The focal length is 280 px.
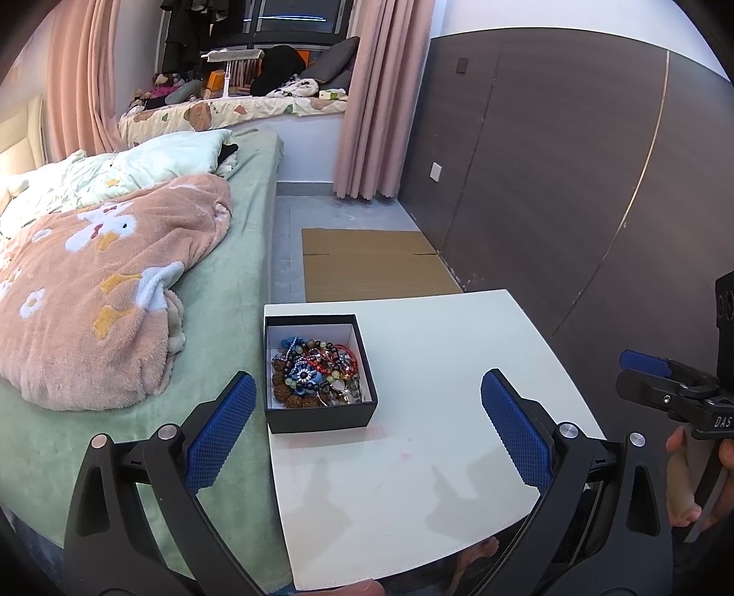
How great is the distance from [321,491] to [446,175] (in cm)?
142.7

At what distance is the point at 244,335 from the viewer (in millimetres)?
357

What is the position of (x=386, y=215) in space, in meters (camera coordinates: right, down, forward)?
(0.119, -0.495, 1.717)

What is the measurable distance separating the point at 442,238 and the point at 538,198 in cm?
64.1

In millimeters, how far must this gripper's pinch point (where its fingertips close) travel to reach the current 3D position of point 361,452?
187

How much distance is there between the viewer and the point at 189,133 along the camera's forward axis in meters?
0.75

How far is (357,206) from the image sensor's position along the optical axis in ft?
5.75

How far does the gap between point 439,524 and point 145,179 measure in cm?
97.1

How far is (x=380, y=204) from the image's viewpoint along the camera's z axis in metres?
1.85

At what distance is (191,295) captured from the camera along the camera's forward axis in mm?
386

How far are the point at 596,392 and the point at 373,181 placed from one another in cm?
160.7

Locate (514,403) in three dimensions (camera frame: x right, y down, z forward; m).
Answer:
(0.050, 0.037, 0.082)

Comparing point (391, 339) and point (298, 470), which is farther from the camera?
point (391, 339)

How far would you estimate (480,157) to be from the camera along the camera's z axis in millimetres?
1037

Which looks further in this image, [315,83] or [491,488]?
[315,83]

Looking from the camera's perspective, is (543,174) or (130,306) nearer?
(130,306)

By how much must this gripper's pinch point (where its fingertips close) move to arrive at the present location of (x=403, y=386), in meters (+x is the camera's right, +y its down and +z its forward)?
(0.044, 0.078, 0.205)

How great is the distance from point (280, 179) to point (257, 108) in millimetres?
503

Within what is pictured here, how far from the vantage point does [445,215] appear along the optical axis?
4.455ft

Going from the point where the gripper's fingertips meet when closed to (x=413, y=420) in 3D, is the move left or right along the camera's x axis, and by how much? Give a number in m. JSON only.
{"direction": "right", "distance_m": 0.053}

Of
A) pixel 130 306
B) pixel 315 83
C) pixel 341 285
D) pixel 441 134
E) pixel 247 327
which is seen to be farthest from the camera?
pixel 315 83

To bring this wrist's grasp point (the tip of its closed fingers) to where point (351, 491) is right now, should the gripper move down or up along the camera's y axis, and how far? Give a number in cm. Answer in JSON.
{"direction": "down", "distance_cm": 15.8}

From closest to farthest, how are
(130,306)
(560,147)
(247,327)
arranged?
(130,306), (247,327), (560,147)

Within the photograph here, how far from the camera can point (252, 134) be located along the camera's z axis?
1266 mm

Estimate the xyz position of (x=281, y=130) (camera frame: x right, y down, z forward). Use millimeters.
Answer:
(-520, -995, 1444)

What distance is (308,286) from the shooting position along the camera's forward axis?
1.12m

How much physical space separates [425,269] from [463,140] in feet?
2.17
